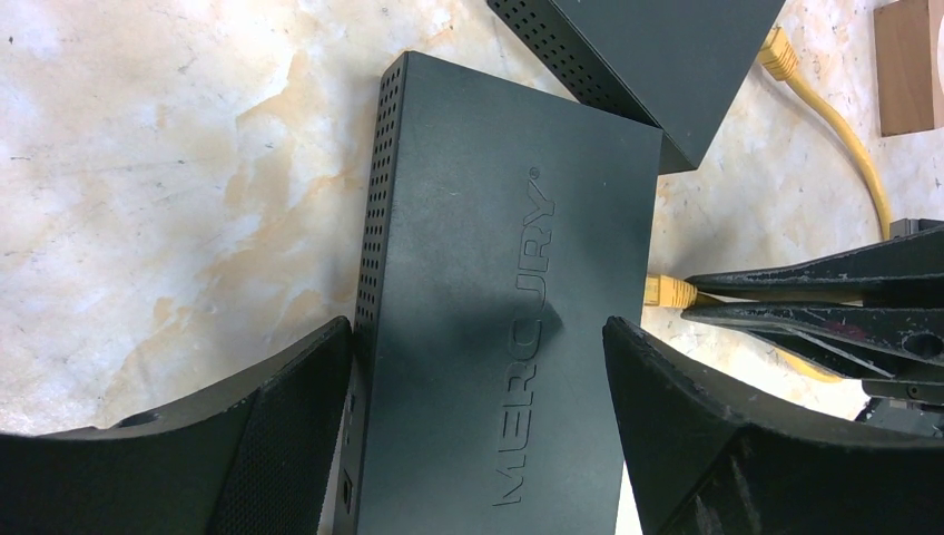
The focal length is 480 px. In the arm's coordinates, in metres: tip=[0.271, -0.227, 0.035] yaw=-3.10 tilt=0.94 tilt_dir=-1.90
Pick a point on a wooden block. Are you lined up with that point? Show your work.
Wooden block: at (903, 60)
Going straight down, the gripper lands at: (479, 330)
Offset right in the image ≈ 0.278 m
Offset up in the image ≈ 0.138 m
Image right, in the arm's axes = (cos(yaw), sin(yaw)) = (cos(-3.10), sin(-3.10)) = (-0.999, -0.042)
Image up, in the arm's axes = (-sin(yaw), cos(yaw)) = (0.042, -0.999)
Move = offset right · image right + offset up · image up = 0.278 · (-0.999, -0.042) + 0.138 · (0.042, -0.999) = (-0.272, -0.150) m
New position = tip + move = (0.271, -0.227) + (-0.272, -0.150) = (-0.001, -0.377) m
Length of the move = √((-0.272)² + (-0.150)²) = 0.311 m
Lined up (within 0.02 m)? 0.311 ≥ 0.02, so no
